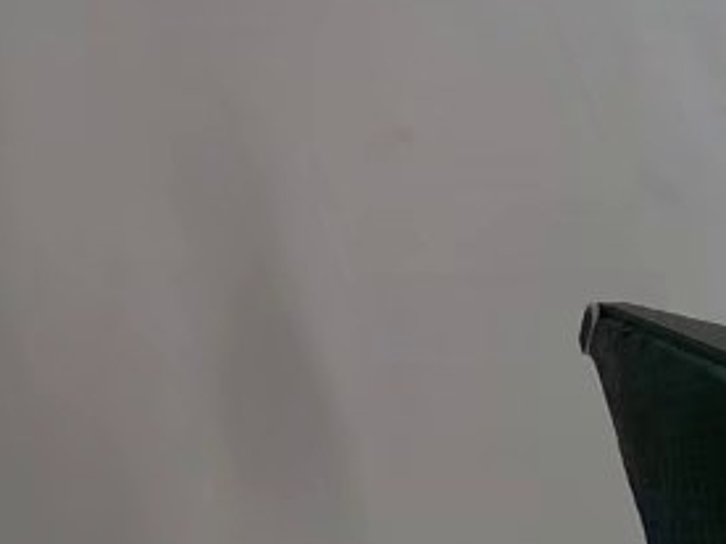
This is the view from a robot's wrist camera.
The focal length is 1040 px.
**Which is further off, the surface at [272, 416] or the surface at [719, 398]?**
The surface at [272, 416].

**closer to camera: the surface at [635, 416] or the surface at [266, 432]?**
The surface at [635, 416].

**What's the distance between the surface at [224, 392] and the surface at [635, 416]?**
9.6 centimeters.

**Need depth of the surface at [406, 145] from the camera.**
23.1 centimeters.

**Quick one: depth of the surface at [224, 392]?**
18.1 centimeters.

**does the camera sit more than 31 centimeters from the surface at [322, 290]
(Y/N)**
N.

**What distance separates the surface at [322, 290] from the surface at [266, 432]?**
3.5 centimeters.

